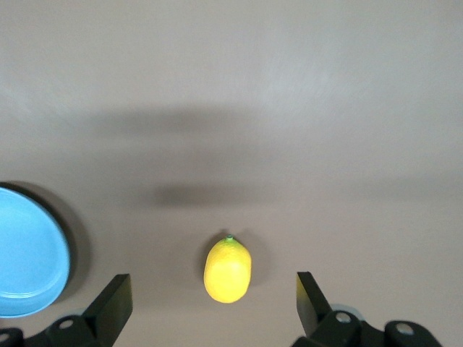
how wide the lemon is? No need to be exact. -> 6 centimeters
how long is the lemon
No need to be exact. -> 9 centimeters
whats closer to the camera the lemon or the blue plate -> The lemon
